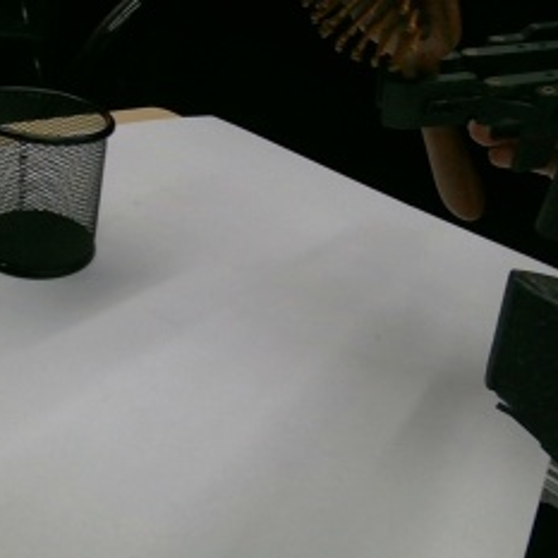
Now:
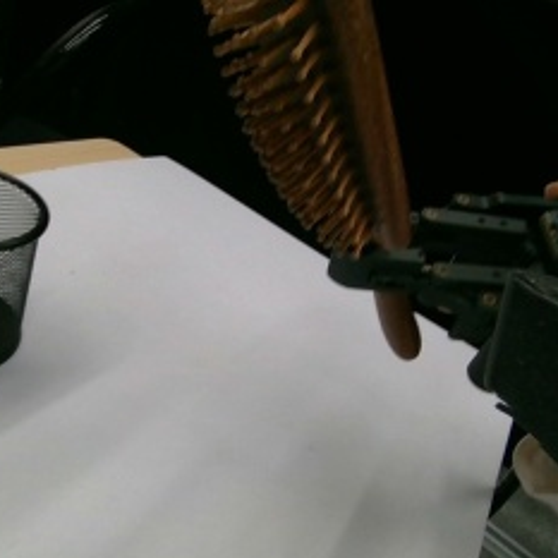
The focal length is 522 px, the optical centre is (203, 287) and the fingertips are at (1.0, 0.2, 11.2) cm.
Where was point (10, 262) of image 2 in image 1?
[85, 158]
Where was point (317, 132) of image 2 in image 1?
out of view
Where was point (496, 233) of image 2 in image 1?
[538, 52]
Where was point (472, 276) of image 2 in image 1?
[526, 80]
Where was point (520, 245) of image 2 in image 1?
out of view
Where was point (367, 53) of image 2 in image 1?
out of view
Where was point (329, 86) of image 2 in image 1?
out of view
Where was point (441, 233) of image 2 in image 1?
[484, 66]
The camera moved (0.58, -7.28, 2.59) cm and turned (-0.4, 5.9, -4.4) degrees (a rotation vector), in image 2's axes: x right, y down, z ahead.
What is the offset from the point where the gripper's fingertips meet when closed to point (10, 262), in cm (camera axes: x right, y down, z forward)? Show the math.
In image 1: (85, 158)
Lens distortion: small
Without the rotation = (85, 158) rotated by (0.4, -5.9, 4.4) degrees = (38, 139)
Shift in y = 139 - 262 = -123 px
Pixels from centre = 139 - 287 = -148 px
Depth = (focal length * move down - pixels from centre * move ahead) / shift = (522 * (-7.28) - (-148) * 2.59) / (-123) = (-3800.16 - (-383.32)) / (-123) = -3416.84 / (-123) = 27.8 cm
Right of the camera = (x - centre x) * depth / focal length = (10 - 203) * 27.8 / 522 = -10.3 cm
Down from the camera = (y - centre y) * depth / focal length = (262 - 287) * 27.8 / 522 = -1.3 cm
From the fingertips = (right, down, depth) - fingertips = (-10.3, -1.3, 27.8) - (1.0, 0.2, 11.2) = (-11.3, -1.5, 16.6) cm
Would closing now pinch that exact spot? no
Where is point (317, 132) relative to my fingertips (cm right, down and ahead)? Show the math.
In image 1: out of view, so can't triangulate
Depth by eye: about 16.6 cm
Right of the camera = (x - centre x) * depth / focal length = (317 - 203) * 16.6 / 522 = 3.6 cm
Down from the camera = (y - centre y) * depth / focal length = (132 - 287) * 16.6 / 522 = -4.9 cm
From the fingertips = (right, down, depth) - fingertips = (3.6, -4.9, 16.6) - (1.0, 0.2, 11.2) = (2.6, -5.1, 5.4) cm
Would closing now pinch that exact spot? no
